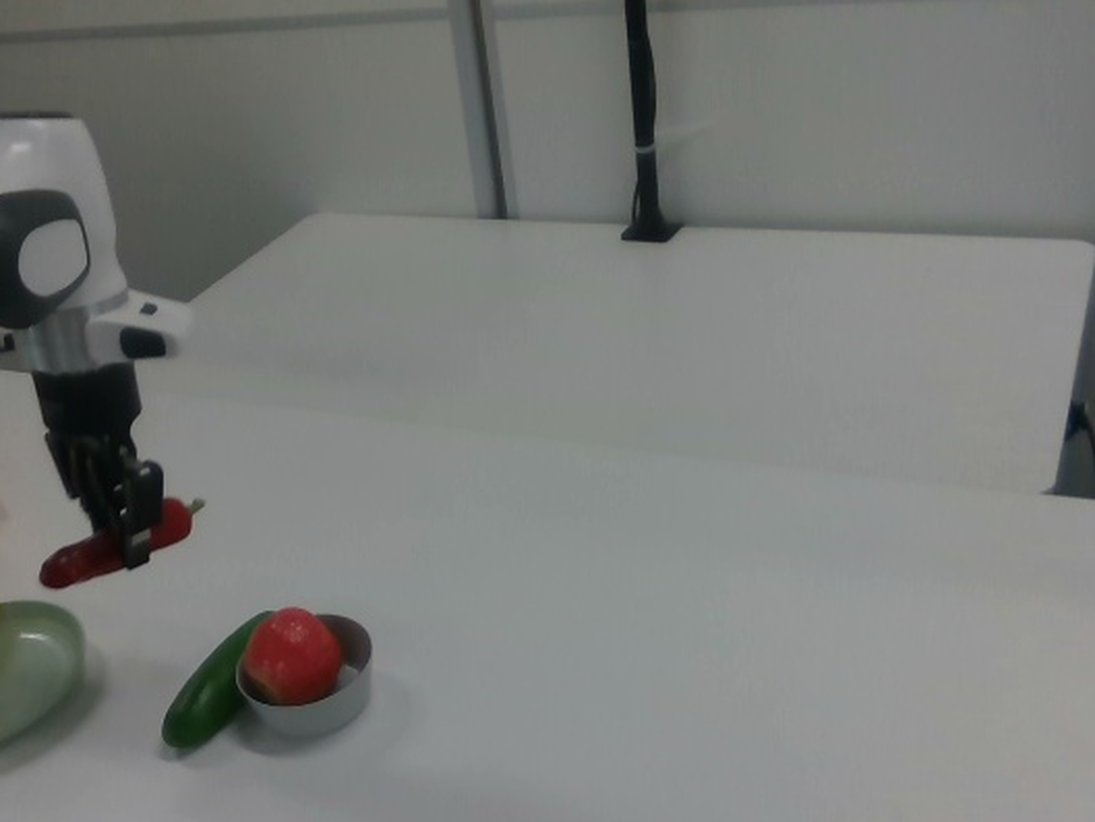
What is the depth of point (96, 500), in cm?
104.1
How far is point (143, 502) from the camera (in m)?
0.977
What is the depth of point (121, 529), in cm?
100.4
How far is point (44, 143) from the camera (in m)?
0.857
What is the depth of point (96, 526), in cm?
104.6
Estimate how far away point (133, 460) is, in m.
0.970
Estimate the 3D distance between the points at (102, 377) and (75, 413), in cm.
3.4
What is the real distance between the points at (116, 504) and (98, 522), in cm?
6.0
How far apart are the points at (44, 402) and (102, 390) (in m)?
0.048
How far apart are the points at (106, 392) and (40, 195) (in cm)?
16.6
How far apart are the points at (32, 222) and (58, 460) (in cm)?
27.5
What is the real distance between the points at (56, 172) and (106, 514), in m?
0.303
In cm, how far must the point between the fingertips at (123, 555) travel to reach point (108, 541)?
2.1
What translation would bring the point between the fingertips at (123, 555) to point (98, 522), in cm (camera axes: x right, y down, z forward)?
-2.0, -2.8, -0.3
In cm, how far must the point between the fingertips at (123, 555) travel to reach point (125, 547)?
3.5
